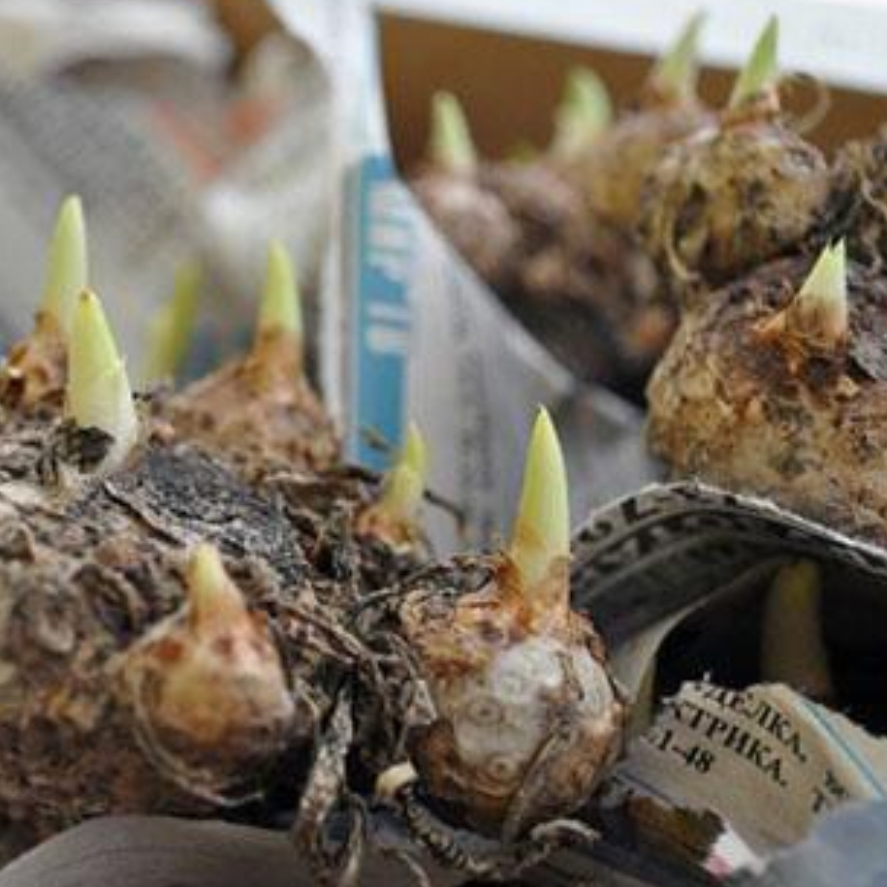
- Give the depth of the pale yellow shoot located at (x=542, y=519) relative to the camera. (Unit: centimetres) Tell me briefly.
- It's 38.8 cm away.
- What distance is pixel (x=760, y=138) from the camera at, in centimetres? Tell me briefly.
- Roughly 44.8 cm.
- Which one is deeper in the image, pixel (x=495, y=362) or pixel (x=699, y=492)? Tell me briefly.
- The more distant is pixel (x=495, y=362).
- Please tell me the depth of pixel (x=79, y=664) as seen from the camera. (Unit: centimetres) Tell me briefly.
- Somewhere near 36.5 cm.
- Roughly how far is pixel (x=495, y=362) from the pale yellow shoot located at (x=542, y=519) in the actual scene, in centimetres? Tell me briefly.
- I get 16.1 cm.
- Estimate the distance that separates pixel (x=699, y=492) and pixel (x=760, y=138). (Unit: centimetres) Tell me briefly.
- About 7.0 cm, straight-line.
